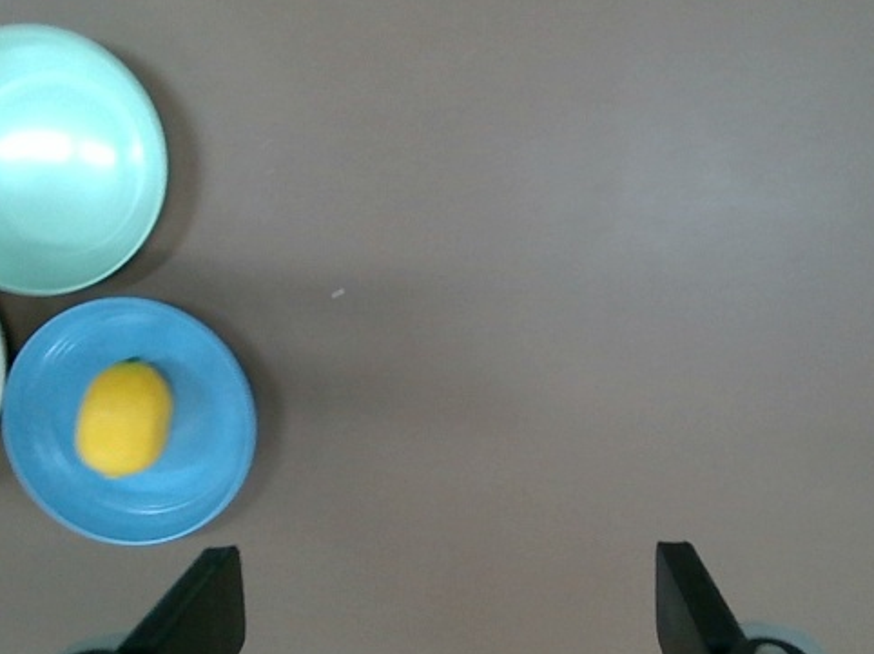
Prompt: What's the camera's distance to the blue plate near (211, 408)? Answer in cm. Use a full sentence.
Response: The blue plate near (211, 408) is at a depth of 56.6 cm.

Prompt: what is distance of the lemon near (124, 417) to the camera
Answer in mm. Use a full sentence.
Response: Seen from the camera, the lemon near (124, 417) lies at a depth of 520 mm.

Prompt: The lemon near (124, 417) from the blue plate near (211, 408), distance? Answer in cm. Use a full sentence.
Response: The estimated distance from the blue plate near (211, 408) to the lemon near (124, 417) is 6.6 cm.

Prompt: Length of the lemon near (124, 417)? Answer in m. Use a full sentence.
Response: From one end to the other, the lemon near (124, 417) is roughly 0.089 m.

